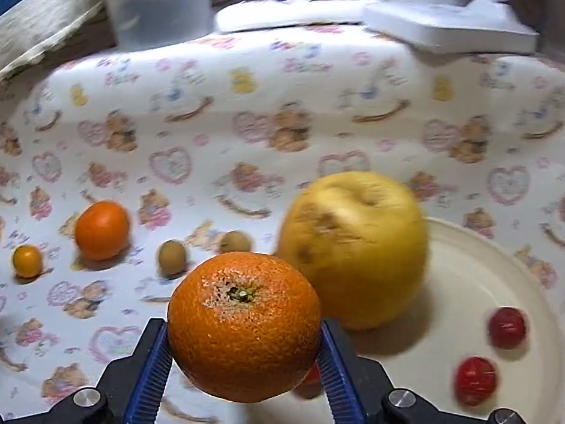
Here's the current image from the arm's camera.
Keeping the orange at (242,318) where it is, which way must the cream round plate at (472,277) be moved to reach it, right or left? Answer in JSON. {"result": "left"}
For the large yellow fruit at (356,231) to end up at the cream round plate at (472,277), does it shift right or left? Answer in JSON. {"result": "right"}
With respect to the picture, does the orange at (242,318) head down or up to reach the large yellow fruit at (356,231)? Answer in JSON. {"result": "up"}
